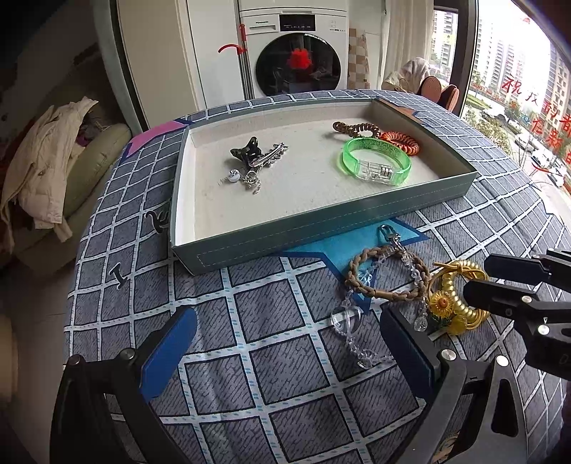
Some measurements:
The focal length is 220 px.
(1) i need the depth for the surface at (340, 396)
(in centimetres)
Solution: approx. 10.0 cm
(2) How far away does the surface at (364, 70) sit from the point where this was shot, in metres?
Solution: approx. 1.054 m
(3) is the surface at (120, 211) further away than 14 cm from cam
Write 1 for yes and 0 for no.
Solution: 1
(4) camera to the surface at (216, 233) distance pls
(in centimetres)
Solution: approx. 17.2 cm
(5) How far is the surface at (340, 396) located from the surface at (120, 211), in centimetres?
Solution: approx. 28.9 cm
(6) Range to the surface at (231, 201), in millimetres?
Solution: approx. 193 mm
